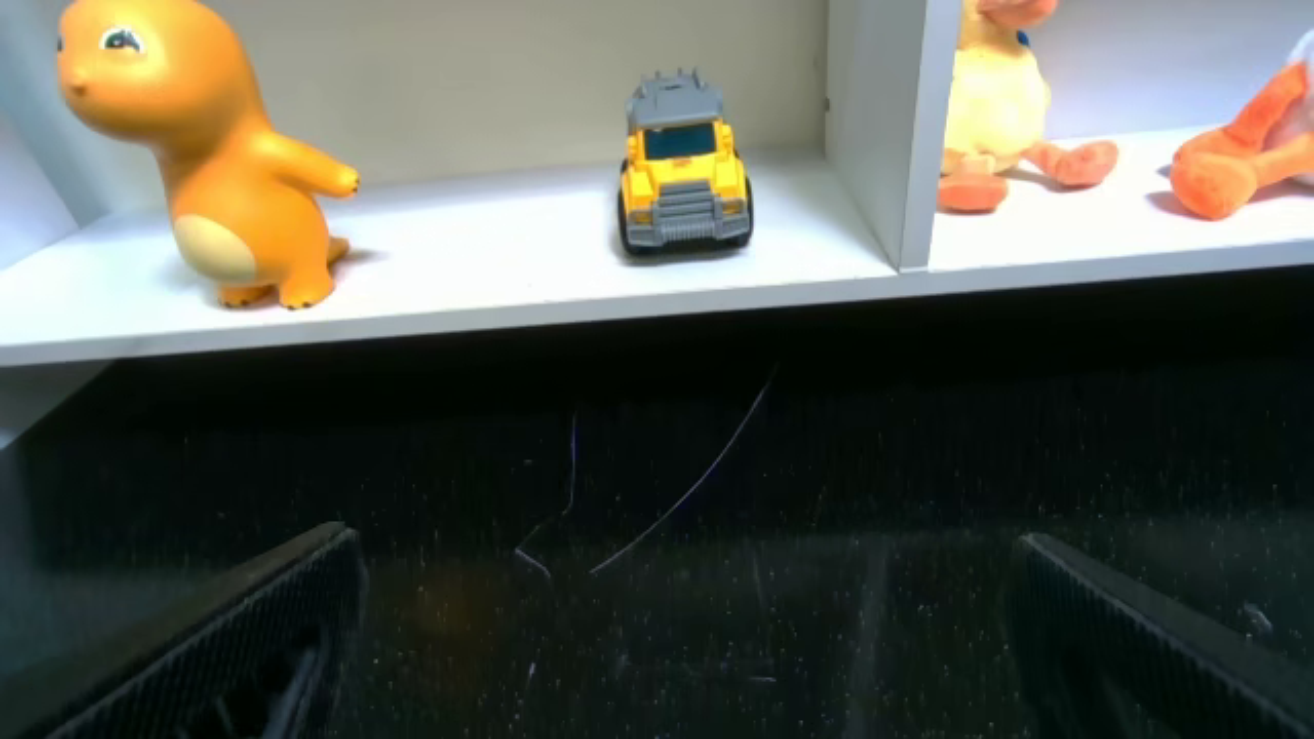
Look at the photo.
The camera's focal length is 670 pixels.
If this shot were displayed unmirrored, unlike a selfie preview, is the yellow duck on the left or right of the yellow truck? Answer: Right.
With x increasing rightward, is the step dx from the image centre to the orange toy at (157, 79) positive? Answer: No.
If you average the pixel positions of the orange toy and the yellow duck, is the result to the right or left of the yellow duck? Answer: Left.
